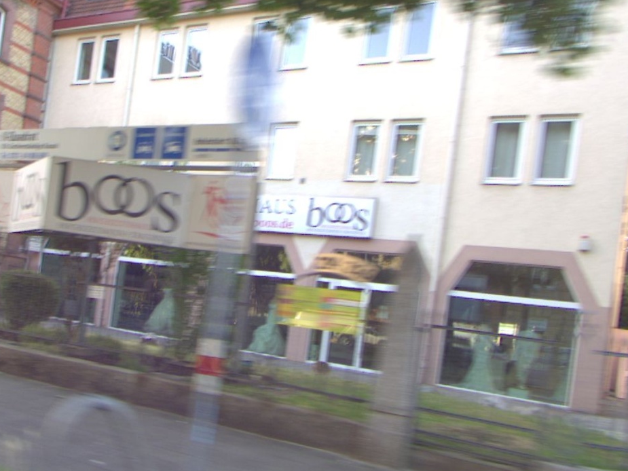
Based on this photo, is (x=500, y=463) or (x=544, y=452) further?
(x=544, y=452)

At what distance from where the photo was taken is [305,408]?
21.8ft

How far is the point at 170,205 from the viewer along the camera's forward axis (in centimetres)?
921

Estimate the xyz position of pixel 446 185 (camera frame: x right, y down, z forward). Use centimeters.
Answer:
(317, -113, 1750)

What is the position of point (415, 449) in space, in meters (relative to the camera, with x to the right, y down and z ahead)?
(0.91, 1.87, 6.14)

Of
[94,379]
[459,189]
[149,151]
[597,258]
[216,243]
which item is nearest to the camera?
[94,379]

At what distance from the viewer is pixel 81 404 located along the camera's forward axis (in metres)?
6.97

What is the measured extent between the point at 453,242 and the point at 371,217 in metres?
2.17

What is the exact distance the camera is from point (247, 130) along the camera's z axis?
140 inches

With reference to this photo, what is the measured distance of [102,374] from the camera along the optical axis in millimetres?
7598

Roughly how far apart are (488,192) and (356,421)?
11.7 m

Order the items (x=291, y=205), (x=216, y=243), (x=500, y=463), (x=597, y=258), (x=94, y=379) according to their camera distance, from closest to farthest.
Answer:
(x=500, y=463), (x=94, y=379), (x=216, y=243), (x=597, y=258), (x=291, y=205)

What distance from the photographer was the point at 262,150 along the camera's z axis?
3.83 meters

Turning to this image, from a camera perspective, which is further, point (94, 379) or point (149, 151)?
point (149, 151)

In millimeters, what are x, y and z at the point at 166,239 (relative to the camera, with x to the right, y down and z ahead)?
(-2048, 50, 9159)

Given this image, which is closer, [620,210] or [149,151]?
[149,151]

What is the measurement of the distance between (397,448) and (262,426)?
1.40 metres

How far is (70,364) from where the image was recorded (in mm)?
7810

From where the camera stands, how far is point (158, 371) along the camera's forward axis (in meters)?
8.27

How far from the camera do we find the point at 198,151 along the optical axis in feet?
30.6

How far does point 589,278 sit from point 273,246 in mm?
7866

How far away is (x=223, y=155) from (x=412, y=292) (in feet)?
12.6

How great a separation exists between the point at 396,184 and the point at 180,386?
11821 millimetres
